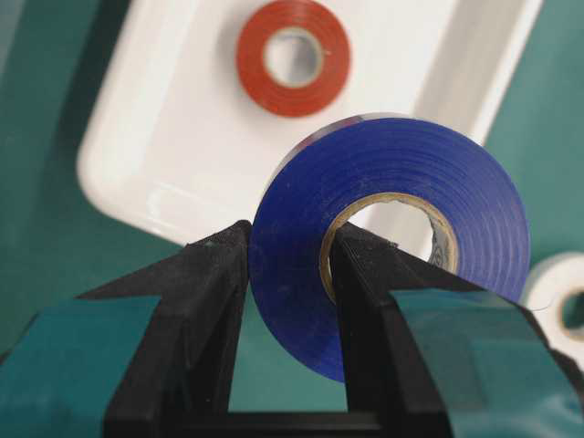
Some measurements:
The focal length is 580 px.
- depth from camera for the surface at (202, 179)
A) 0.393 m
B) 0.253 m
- A
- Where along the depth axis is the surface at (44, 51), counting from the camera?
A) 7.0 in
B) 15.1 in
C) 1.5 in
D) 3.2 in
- B
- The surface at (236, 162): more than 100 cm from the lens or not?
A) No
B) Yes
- A
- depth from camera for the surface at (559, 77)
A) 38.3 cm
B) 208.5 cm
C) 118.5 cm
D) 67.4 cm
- A
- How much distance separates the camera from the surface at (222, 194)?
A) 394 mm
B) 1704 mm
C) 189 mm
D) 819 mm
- A
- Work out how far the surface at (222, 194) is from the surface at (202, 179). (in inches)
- 0.7 in
